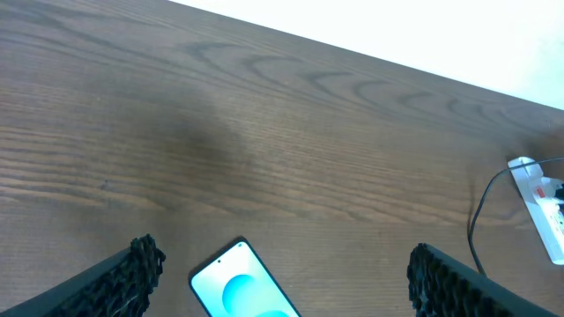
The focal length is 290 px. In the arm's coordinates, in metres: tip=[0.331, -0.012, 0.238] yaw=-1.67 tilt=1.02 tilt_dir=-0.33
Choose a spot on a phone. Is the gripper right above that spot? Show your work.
Phone: at (238, 291)
Where the gripper would land: (201, 300)
Error right in the picture ≈ 0.037 m
Error up in the picture ≈ 0.011 m
Picture right, in the arm's axes = (cos(yaw), sin(yaw)) = (cos(-1.67), sin(-1.67)) = (-0.099, -0.995)
Picture up, in the arm's axes = (-sin(yaw), cos(yaw)) = (0.995, -0.099)
Move = error right × picture right + error up × picture up = 0.037 × (-0.099, -0.995) + 0.011 × (0.995, -0.099) = (0.007, -0.038) m
Goal = tip + move = (0.331, -0.012) + (0.007, -0.038) = (0.338, -0.050) m
Length of the move = √(0.007² + (-0.038)²) = 0.039 m
Lined up (within 0.02 m)? 0.039 ≥ 0.02, so no
